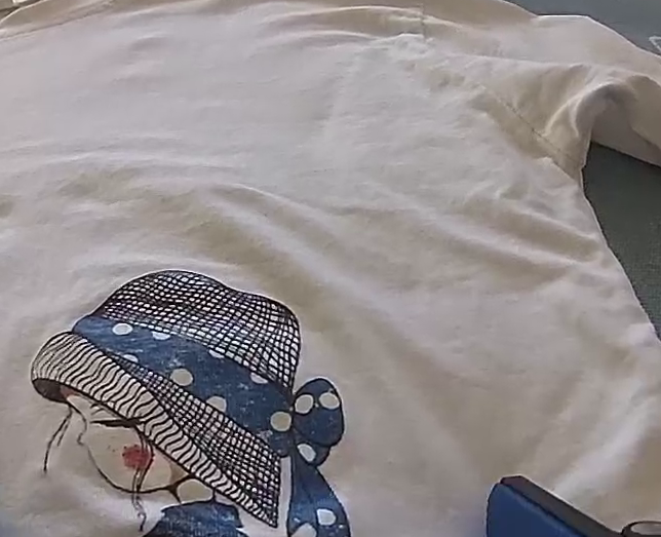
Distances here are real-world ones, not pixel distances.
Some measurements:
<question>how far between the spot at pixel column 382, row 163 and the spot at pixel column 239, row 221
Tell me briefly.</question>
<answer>Just about 5.4 cm.</answer>
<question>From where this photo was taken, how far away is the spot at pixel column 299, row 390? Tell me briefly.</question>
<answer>Around 17.0 cm.</answer>
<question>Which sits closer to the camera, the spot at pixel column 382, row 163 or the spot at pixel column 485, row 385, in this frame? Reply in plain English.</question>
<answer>The spot at pixel column 485, row 385, by the look of it.</answer>
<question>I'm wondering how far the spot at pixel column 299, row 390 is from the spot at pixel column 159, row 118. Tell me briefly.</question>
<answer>Best guess: 12.9 cm.</answer>
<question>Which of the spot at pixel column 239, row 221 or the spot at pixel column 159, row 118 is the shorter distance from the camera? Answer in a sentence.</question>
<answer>The closer one is the spot at pixel column 239, row 221.</answer>
